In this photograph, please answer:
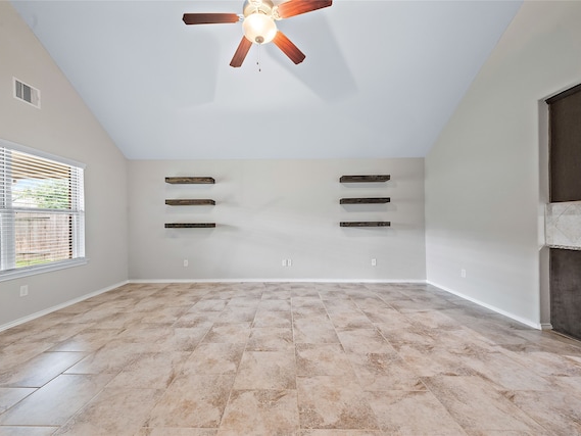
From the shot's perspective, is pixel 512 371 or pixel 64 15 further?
pixel 64 15

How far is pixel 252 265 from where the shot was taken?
5.12m

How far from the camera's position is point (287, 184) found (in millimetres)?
5171

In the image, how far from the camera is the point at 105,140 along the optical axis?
14.5 feet

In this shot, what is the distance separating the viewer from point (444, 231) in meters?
4.62

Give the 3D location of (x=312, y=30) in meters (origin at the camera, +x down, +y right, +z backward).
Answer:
(-2.39, 0.27, -3.20)

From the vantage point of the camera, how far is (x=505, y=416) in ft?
5.38

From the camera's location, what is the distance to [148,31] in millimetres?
3119

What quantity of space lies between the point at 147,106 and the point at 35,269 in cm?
288

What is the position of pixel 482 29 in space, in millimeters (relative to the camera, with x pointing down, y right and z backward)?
(-2362, 2387, -3251)

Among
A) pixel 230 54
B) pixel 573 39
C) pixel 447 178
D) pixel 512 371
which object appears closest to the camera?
pixel 512 371

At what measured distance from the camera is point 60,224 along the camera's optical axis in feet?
11.9

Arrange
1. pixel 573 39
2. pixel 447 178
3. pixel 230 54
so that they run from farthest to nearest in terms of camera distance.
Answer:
1. pixel 447 178
2. pixel 230 54
3. pixel 573 39

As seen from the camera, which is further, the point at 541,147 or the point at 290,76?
the point at 290,76

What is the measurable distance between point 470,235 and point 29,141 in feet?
20.8

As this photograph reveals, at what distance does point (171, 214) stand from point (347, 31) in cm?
437

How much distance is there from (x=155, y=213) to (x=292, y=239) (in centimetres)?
288

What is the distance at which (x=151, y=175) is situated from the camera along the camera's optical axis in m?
5.05

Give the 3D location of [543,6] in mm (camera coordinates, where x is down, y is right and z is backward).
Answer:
(-2247, 2680, -2796)

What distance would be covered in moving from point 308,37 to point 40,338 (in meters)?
4.72

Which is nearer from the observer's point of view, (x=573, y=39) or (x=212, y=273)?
(x=573, y=39)

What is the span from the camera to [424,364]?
7.23 feet

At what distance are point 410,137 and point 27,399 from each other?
5845mm
